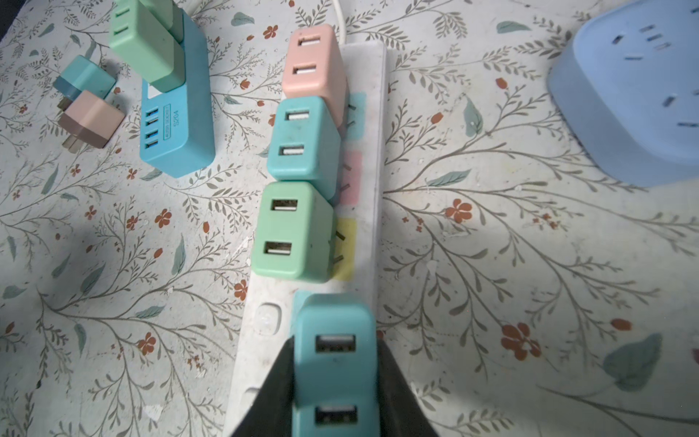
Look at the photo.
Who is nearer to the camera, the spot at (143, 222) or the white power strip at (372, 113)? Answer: the white power strip at (372, 113)
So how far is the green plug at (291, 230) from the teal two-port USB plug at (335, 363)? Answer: ~5.1 cm
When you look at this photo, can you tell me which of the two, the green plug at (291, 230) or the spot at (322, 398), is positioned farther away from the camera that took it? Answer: the green plug at (291, 230)
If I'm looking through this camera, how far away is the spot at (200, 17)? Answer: ~28.6 cm
